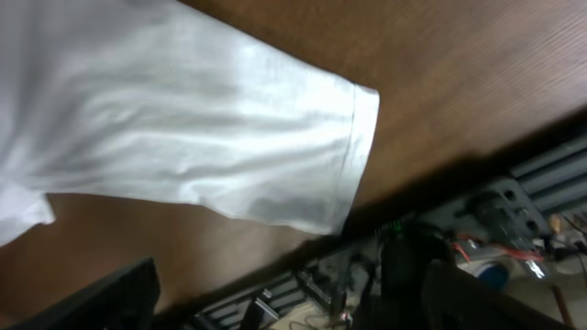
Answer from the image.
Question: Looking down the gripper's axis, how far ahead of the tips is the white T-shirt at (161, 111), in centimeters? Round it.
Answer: 23

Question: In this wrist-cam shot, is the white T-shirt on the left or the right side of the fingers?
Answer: left

